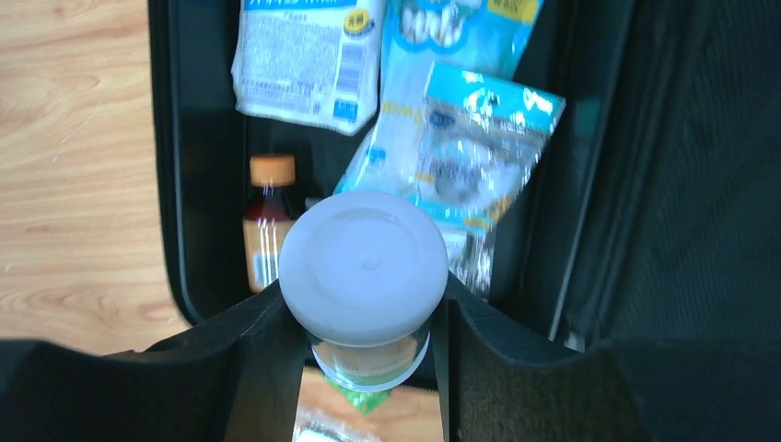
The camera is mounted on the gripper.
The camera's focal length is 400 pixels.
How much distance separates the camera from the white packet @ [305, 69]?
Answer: Approximately 24.3 centimeters.
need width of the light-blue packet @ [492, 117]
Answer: Approximately 7.0 centimeters.
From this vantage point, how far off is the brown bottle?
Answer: Approximately 25.0 centimeters.
